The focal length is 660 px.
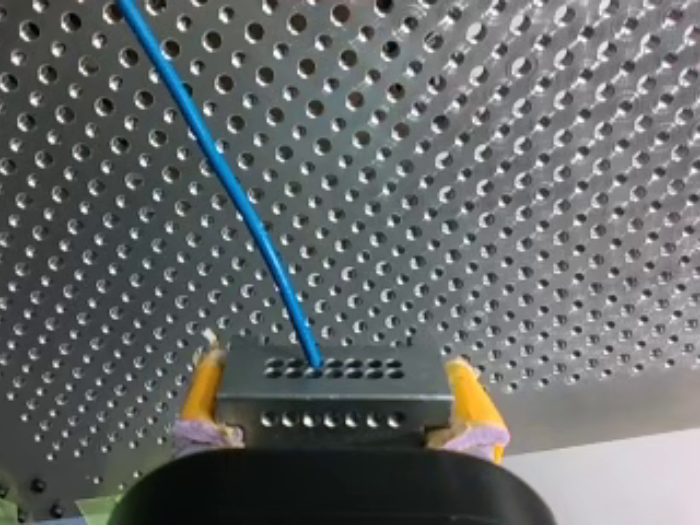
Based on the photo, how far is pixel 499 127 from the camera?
341 mm

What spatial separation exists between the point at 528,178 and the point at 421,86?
8.1 cm

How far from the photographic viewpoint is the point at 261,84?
0.318 meters

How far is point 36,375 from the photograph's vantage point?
0.411 metres

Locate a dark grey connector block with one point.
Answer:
(335, 403)

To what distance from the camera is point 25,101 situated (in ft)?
1.037

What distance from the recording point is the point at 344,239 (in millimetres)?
368

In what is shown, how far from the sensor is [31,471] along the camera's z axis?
46.1 centimetres

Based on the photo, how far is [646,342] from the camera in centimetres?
42.1

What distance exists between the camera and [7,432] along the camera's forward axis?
43.8 centimetres

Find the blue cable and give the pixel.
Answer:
(235, 184)

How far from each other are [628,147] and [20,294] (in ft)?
1.128

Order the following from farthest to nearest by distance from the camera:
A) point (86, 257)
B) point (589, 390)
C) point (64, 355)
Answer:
point (589, 390), point (64, 355), point (86, 257)

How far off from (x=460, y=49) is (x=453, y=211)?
86 mm

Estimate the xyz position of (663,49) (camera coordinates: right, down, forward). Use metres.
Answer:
(0.148, -0.100, 0.320)

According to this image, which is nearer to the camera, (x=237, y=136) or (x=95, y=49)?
(x=95, y=49)

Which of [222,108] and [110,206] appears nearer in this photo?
[222,108]

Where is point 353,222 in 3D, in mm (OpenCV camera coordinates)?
(2, -22, 362)

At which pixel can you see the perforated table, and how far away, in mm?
(569, 197), 361 mm

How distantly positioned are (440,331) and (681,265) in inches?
5.61
